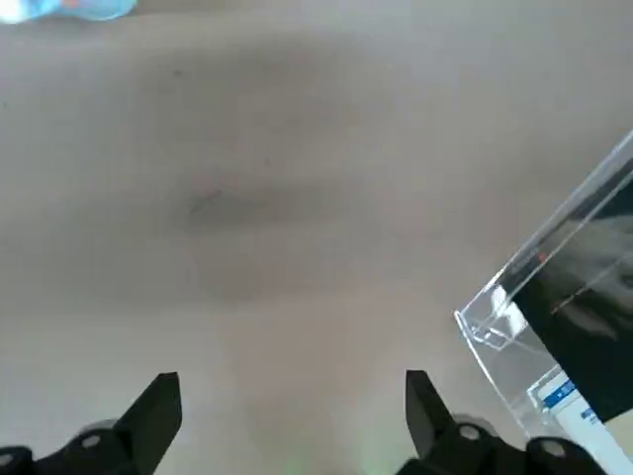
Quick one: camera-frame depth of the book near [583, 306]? 315 mm or so.
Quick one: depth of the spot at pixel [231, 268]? 403 mm or so.
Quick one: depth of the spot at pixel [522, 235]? 375 mm or so.
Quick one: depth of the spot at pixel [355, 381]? 477 mm or so.
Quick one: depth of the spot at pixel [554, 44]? 296 mm or so.
